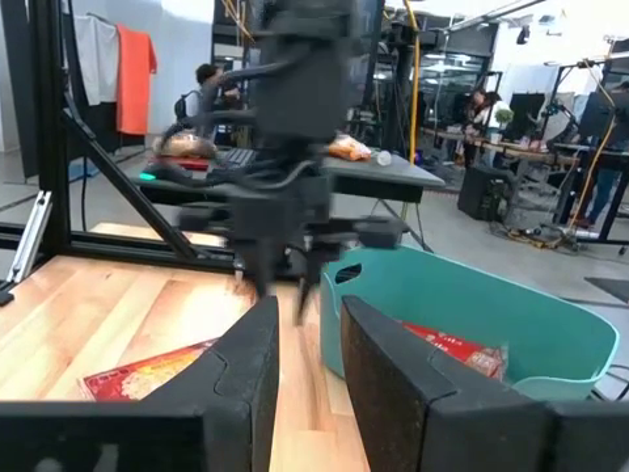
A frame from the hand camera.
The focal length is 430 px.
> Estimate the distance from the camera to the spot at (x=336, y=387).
18 inches
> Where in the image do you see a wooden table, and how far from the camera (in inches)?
(x=119, y=327), 20 inches
